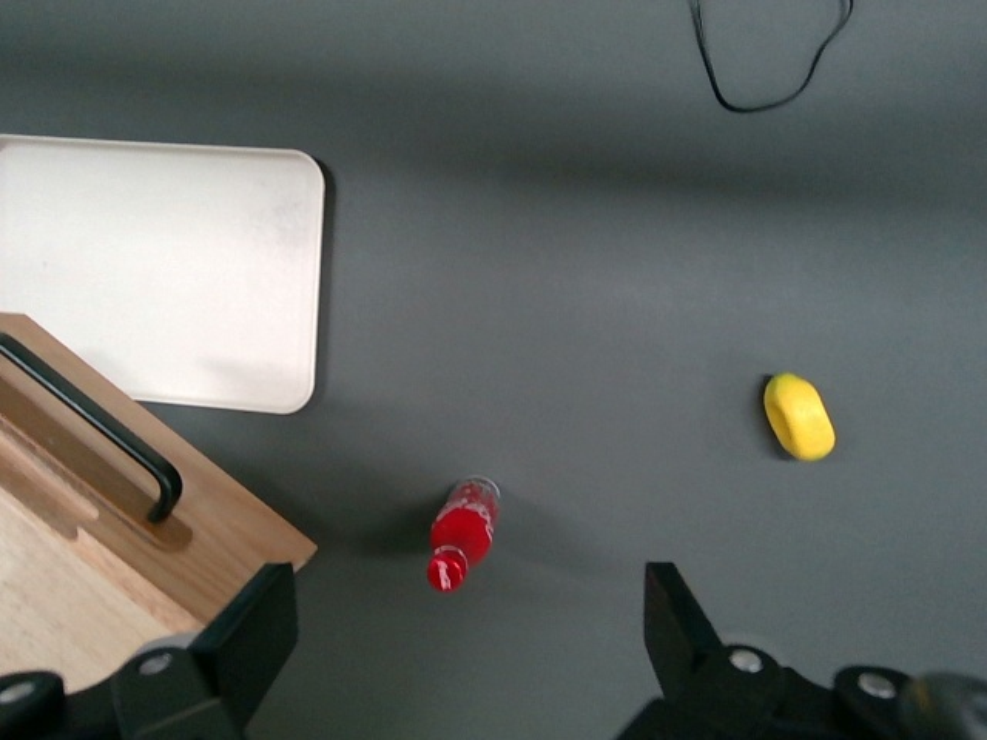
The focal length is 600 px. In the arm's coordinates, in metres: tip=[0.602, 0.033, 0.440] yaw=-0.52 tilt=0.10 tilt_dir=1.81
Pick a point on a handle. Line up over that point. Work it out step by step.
Handle: at (39, 370)
Going straight down, the gripper lands at: (524, 395)
Offset right in the picture ≈ -0.274 m
Offset up in the picture ≈ 0.047 m
Picture right, in the arm's axes = (cos(yaw), sin(yaw)) = (cos(-0.52), sin(-0.52)) = (0.868, -0.497)
Picture up, in the arm's axes = (-sin(yaw), cos(yaw)) = (0.497, 0.868)
Move = offset right × picture right + offset up × picture up = -0.274 × (0.868, -0.497) + 0.047 × (0.497, 0.868) = (-0.214, 0.177) m
Goal = tip + move = (0.602, 0.033) + (-0.214, 0.177) = (0.388, 0.210) m
Distance to move = √((-0.214)² + 0.177²) = 0.278 m
Lined up to begin with (within 0.02 m)? 0.278 ≥ 0.02, so no
